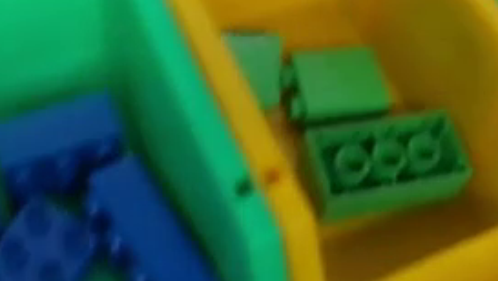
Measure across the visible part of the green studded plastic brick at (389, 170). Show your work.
True size ≈ 3.7 cm
Edge pixels: (381, 119), (395, 209)
Size in pixels = √((395 − 381)² + (209 − 119)²) = 91 px
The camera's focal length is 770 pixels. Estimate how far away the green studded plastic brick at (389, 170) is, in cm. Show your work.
Depth = focal length × true size / size in pixels = 770 × 3.7 / 91 = 31.3 cm
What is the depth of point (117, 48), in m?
0.288
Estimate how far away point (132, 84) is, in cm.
28.1
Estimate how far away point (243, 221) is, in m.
0.216
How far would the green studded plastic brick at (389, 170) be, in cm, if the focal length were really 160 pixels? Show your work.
Depth = focal length × true size / size in pixels = 160 × 3.7 / 91 = 6.5 cm
